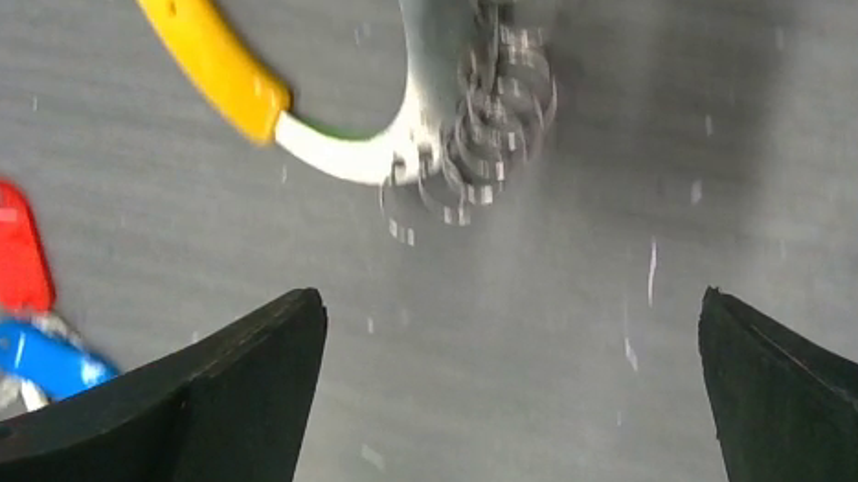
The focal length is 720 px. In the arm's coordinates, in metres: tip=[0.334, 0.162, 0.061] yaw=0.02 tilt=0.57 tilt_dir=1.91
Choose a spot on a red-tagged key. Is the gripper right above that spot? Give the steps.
Red-tagged key: at (0, 212)
Where the gripper would land: (546, 230)
Offset right in the picture ≈ -0.175 m
Offset up in the picture ≈ -0.004 m
Picture right, in the arm's axes = (cos(yaw), sin(yaw)) = (cos(0.02), sin(0.02)) = (1.000, 0.020)
Picture up, in the arm's axes = (-sin(yaw), cos(yaw)) = (-0.020, 1.000)
Move = offset right * picture right + offset up * picture up = -0.175 * (1.000, 0.020) + (-0.004) * (-0.020, 1.000) = (-0.175, -0.007) m
Goal = tip + move = (0.334, 0.162) + (-0.175, -0.007) = (0.159, 0.155) m
Length of the move = sqrt((-0.175)^2 + (-0.007)^2) = 0.175 m
Lined up (within 0.02 m)? 0.175 >= 0.02, so no
